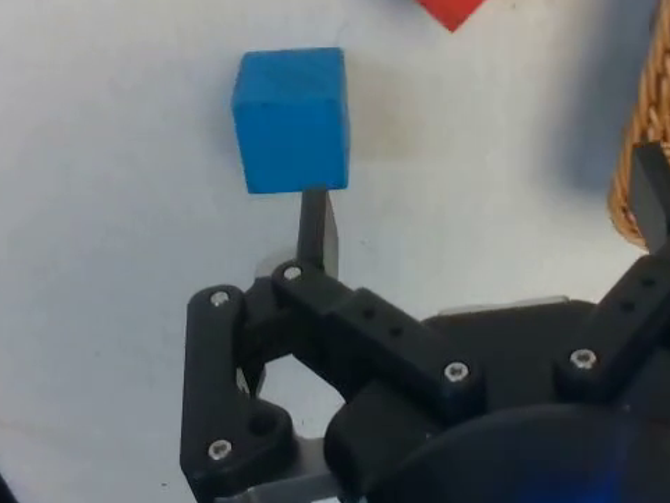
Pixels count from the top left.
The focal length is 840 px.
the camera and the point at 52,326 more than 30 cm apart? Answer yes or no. yes
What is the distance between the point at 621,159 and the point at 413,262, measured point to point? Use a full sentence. A straight line from the point at 621,159 to the point at 413,262 would be 16 cm long.
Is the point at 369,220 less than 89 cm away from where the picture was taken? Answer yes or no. yes
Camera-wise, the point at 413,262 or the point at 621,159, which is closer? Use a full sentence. The nearer to the camera, of the point at 413,262 and the point at 621,159, is the point at 621,159.
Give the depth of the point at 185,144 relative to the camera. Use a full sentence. The distance from the camera to the point at 185,144 is 45 cm.
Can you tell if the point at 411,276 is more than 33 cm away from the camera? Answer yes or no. yes
